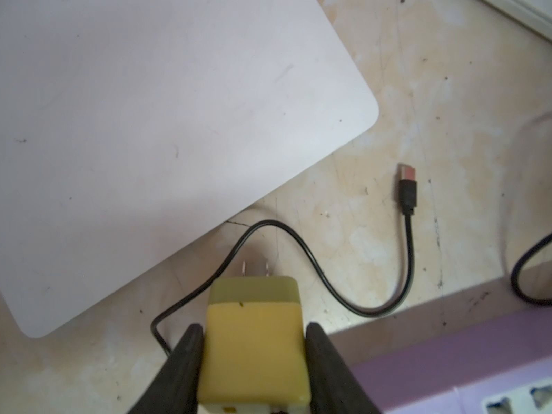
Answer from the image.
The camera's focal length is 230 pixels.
Prompt: How far into the scene is the yellow charger block, counting from the camera? Answer in a sentence.
Response: Along the camera's viewing axis, the yellow charger block is 8.1 centimeters out.

Prompt: To get my fingers lined up with the yellow charger block, which way and how far do I move sideways? Answer in a sentence.
Response: The TCP must translate sideways to align with the yellow charger block, by 0.1 centimeters right.

